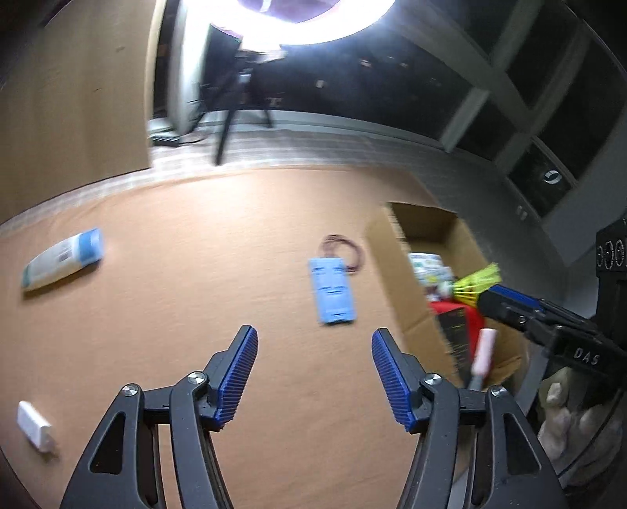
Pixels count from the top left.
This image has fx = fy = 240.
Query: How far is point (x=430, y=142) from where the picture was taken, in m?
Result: around 0.715 m
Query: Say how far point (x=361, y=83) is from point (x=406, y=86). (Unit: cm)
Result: around 15.9 cm
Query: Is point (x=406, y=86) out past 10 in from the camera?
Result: yes
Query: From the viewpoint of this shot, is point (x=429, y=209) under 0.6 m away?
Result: yes
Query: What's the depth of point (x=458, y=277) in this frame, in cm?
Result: around 36.0 cm
